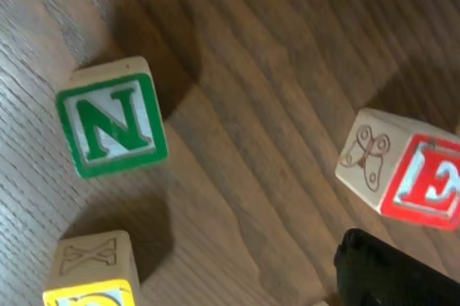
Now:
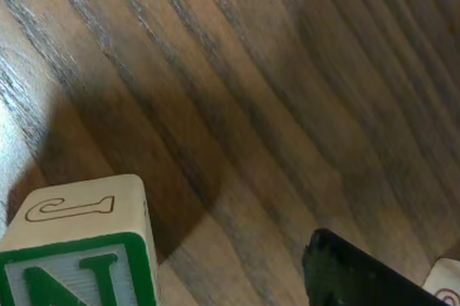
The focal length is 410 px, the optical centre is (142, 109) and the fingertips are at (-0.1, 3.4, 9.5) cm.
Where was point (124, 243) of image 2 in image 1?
[138, 80]
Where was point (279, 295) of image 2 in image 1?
[249, 143]
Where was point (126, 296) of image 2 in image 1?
[141, 117]
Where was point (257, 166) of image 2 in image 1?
[226, 46]
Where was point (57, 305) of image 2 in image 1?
[98, 125]
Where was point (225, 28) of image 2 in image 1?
out of view
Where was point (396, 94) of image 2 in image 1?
out of view
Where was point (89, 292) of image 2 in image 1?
[118, 115]
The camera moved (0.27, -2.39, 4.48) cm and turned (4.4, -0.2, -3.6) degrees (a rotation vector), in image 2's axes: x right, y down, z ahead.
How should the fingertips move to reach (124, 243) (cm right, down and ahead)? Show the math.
In image 1: (138, 80)
Lens distortion: small
Without the rotation = (138, 80) rotated by (-4.4, 0.2, 3.6) degrees = (140, 111)
Parallax in y = 111 - 243 = -132 px
Pixels from centre = 111 - 109 = 2 px
Depth = (focal length · move down - pixels from centre · move ahead) / parallax = (410 · (-2.39) - 2 · 4.48) / (-132) = (-979.9 - 8.96) / (-132) = -988.86 / (-132) = 7.5 cm
Right of the camera = (x - centre x) · depth / focal length = (124 - 142) · 7.5 / 410 = -0.3 cm
Down from the camera = (y - centre y) · depth / focal length = (243 - 109) · 7.5 / 410 = 2.5 cm
Offset = (right, down, depth) - fingertips = (-0.3, 2.5, 7.5) - (-0.1, 3.4, 9.5) = (-0.2, -0.9, -2.0) cm
Is that point where the fingertips would close? maybe
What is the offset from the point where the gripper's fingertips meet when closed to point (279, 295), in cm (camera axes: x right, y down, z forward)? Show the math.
In image 1: (249, 143)
Lens distortion: small
Without the rotation = (249, 143) rotated by (-4.4, 0.2, 3.6) degrees = (248, 182)
Parallax in y = 182 - 295 = -113 px
Pixels from centre = 182 - 109 = 73 px
Depth = (focal length · move down - pixels from centre · move ahead) / parallax = (410 · (-2.39) - 73 · 4.48) / (-113) = (-979.9 - 327.04) / (-113) = -1306.94 / (-113) = 11.6 cm
Right of the camera = (x - centre x) · depth / focal length = (279 - 142) · 11.6 / 410 = 3.9 cm
Down from the camera = (y - centre y) · depth / focal length = (295 - 109) · 11.6 / 410 = 5.3 cm
Offset = (right, down, depth) - fingertips = (3.9, 5.3, 11.6) - (-0.1, 3.4, 9.5) = (4.0, 1.9, 2.1) cm
Is that point where the fingertips would close? no
